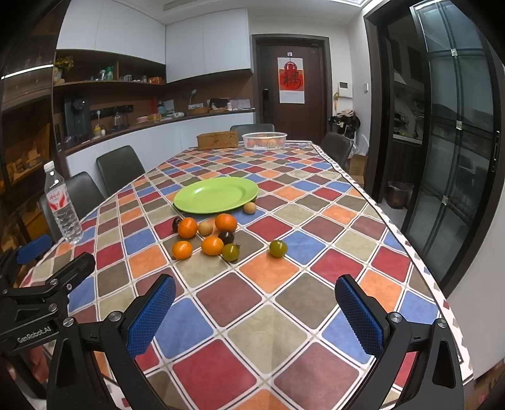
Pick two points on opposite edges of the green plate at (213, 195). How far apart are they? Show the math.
Actual size ≈ 21.7 cm
Edges: (173, 199), (257, 190)
Size in pixels = √((257 − 173)² + (199 − 190)²) = 84 px
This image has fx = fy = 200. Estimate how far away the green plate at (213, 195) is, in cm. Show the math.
Depth = focal length × actual size ÷ size in pixels = 200 × 21.7 ÷ 84 = 51.7 cm
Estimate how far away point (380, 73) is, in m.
1.230
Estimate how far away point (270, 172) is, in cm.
67.5
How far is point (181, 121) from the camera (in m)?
1.988
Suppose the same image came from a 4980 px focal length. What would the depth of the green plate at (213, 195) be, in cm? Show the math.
Depth = focal length × actual size ÷ size in pixels = 4980 × 21.7 ÷ 84 = 1286.5 cm
